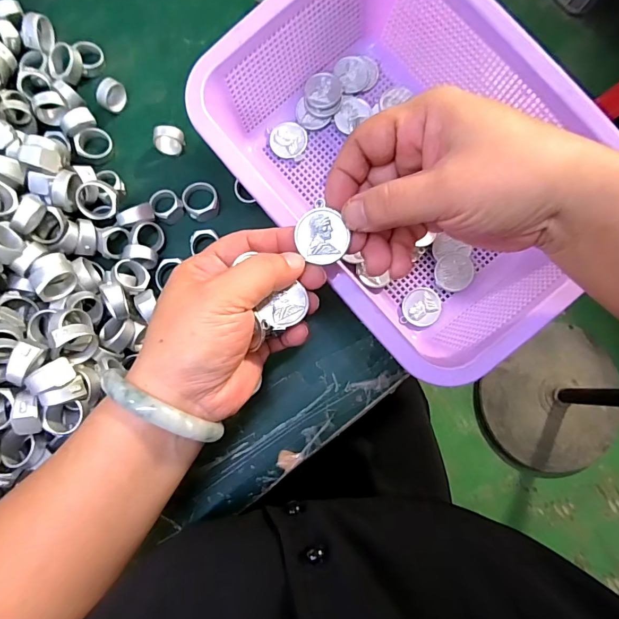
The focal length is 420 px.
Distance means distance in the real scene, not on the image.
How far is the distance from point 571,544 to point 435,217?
1.203 metres

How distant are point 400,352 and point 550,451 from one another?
1001 mm

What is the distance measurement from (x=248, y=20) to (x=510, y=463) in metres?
1.086

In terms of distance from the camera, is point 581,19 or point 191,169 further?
point 581,19

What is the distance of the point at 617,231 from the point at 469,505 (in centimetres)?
101.7

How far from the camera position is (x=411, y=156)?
0.209 meters

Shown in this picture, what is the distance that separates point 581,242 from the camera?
0.198 m

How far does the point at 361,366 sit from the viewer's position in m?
0.324

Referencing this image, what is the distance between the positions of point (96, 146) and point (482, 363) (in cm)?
32.8

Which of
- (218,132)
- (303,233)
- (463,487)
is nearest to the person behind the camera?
(303,233)

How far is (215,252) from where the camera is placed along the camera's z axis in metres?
0.229

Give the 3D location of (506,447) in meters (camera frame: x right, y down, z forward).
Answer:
(0.479, 0.342, 1.036)

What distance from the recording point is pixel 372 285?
1.066 feet

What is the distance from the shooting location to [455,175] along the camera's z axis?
183 mm

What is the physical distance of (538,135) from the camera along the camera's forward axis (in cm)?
18.1

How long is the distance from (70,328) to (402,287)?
0.236 m

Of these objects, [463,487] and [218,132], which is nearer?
[218,132]

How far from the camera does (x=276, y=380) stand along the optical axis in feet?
1.040

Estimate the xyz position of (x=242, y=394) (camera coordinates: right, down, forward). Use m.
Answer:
(-0.036, 0.045, 0.217)

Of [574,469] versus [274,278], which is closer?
[274,278]

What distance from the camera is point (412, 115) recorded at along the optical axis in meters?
0.200

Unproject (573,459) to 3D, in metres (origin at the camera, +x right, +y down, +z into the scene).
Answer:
(0.649, 0.374, 1.051)

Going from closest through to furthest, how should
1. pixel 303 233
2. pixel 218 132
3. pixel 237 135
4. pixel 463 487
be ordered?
pixel 303 233 → pixel 218 132 → pixel 237 135 → pixel 463 487
